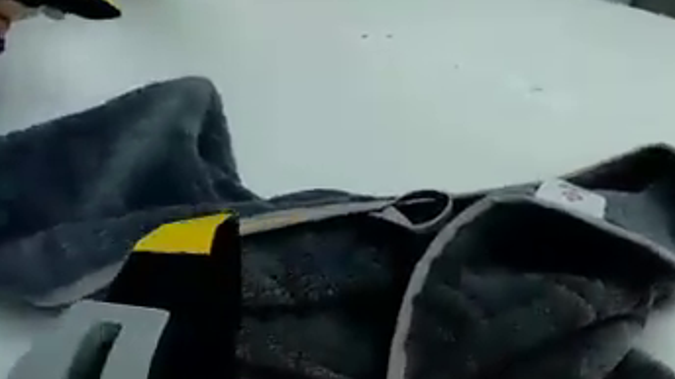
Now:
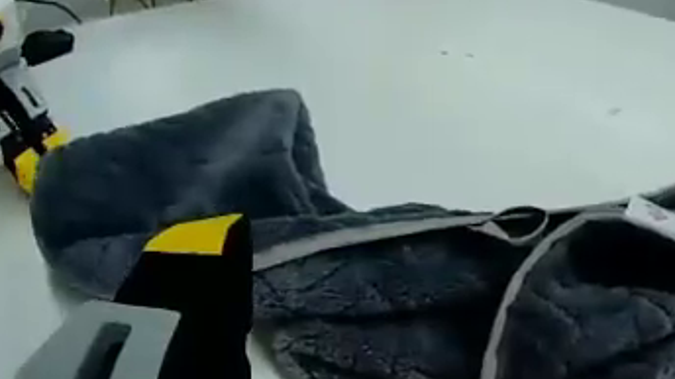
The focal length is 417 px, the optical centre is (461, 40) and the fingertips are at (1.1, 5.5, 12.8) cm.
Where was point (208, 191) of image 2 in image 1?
[117, 184]
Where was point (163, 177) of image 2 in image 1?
[75, 173]
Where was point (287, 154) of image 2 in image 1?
[192, 143]
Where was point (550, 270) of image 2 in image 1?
[460, 256]
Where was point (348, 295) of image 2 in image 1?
[247, 287]
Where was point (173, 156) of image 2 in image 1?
[84, 150]
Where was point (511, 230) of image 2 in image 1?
[413, 216]
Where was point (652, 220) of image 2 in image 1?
[565, 201]
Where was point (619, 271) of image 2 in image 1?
[531, 257]
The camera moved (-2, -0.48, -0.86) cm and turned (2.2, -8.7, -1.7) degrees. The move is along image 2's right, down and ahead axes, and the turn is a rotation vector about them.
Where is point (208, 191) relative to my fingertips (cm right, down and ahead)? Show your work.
Same point in image 1: (117, 184)
Lens distortion: too large to triangulate
Depth ≈ 18.7 cm
Right of the camera ≈ -13.8 cm
Down from the camera ≈ 8.3 cm
From the fingertips = (right, down, depth) − fingertips = (-13.8, 8.3, 18.7) − (1.1, 5.5, 12.8) = (-14.9, 2.8, 5.9) cm
Between the fingers? no
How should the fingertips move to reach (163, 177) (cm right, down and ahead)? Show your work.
Same point in image 1: (75, 173)
Lens distortion: too large to triangulate
Depth ≈ 18.9 cm
Right of the camera ≈ -17.5 cm
Down from the camera ≈ 8.1 cm
From the fingertips = (right, down, depth) − fingertips = (-17.5, 8.1, 18.9) − (1.1, 5.5, 12.8) = (-18.6, 2.6, 6.1) cm
Between the fingers? no
